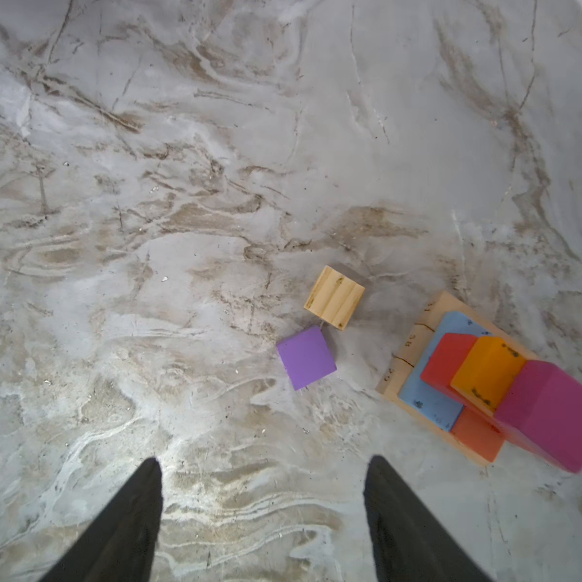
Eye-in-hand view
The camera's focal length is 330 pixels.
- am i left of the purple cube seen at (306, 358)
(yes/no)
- yes
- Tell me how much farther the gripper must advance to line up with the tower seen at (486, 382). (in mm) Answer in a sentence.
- Looking down the gripper's axis, the fingertips are behind the tower seen at (486, 382) by 51 millimeters.
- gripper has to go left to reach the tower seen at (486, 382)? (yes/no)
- no
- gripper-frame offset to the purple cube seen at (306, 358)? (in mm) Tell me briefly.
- Shift 28 millimeters right, 42 millimeters down and 103 millimeters forward.
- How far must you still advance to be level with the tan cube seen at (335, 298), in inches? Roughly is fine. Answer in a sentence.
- The fingertips would draw even with the tan cube seen at (335, 298) after a forward move of 5 inches.
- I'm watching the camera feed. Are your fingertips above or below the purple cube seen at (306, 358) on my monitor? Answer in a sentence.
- In the image, the fingertips are below the purple cube seen at (306, 358).
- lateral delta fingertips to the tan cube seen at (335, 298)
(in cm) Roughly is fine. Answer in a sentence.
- In the left-right direction, the tan cube seen at (335, 298) is displaced from the claw by 5 centimeters right.
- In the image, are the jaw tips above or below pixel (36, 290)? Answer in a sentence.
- In the image, the jaw tips are below pixel (36, 290).
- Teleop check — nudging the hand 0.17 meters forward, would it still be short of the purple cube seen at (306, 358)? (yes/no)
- no
